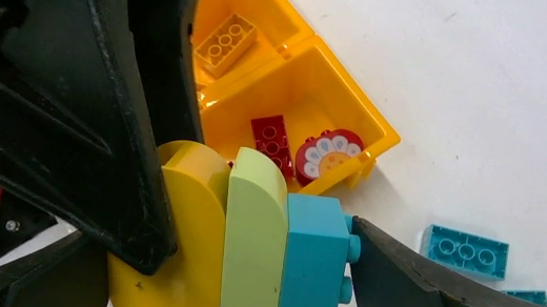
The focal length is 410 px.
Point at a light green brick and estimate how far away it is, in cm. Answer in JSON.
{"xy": [256, 232], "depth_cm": 12.7}
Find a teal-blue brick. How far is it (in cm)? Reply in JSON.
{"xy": [319, 246], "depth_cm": 12.7}
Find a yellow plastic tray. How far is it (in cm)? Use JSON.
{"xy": [288, 75], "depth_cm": 36.9}
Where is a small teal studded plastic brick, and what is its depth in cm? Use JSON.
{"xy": [475, 256], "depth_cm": 34.5}
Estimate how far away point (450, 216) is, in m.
0.376
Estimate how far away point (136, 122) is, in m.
0.115
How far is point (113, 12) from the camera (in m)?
0.108
